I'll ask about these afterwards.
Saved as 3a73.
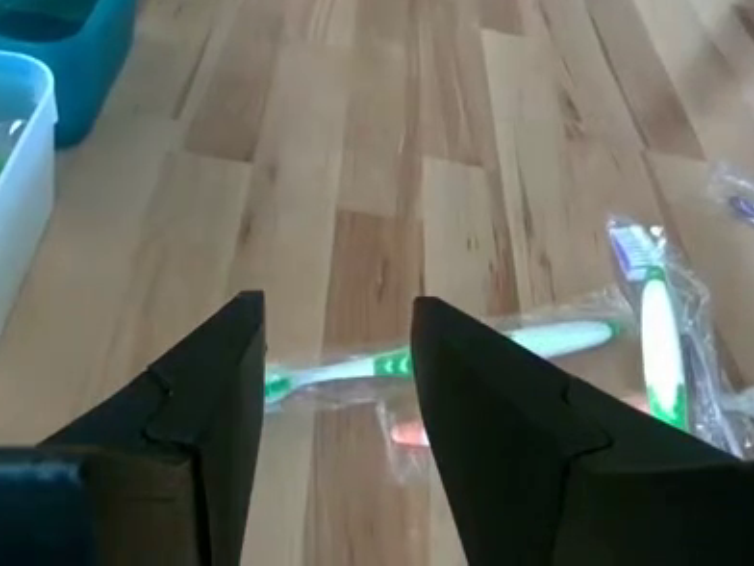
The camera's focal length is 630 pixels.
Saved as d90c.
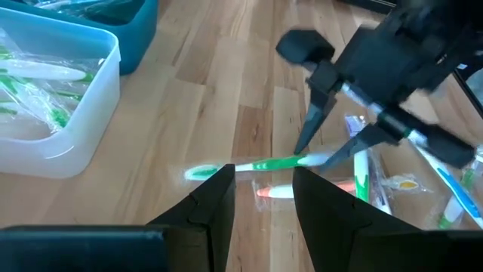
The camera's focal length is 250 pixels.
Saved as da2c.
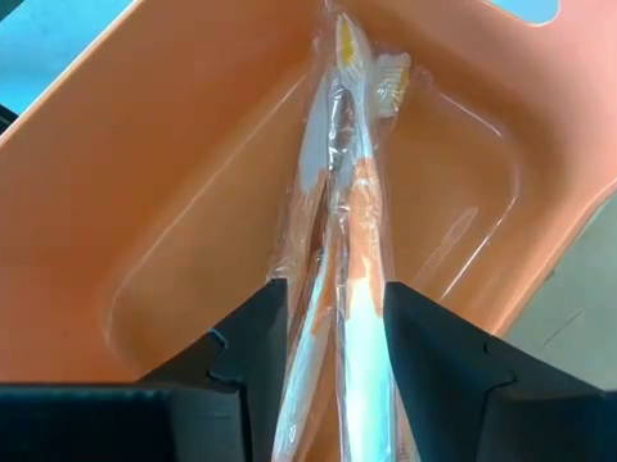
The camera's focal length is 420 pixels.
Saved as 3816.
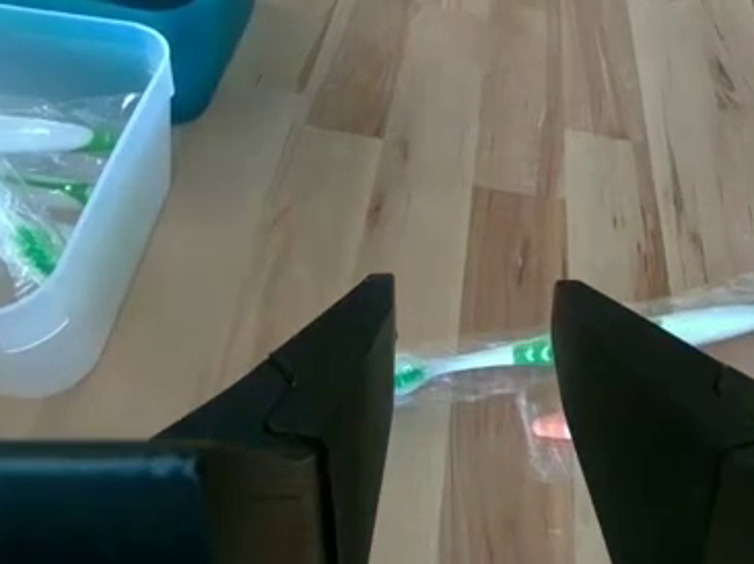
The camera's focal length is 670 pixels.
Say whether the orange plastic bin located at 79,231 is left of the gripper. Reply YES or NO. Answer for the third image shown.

YES.

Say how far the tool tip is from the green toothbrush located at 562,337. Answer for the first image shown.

19.8 centimeters.

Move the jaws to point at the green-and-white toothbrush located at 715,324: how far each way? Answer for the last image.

11.1 centimeters right; 8.3 centimeters down.

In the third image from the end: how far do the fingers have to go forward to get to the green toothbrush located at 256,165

13.4 centimeters.

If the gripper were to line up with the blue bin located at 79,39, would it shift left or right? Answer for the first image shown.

Left.

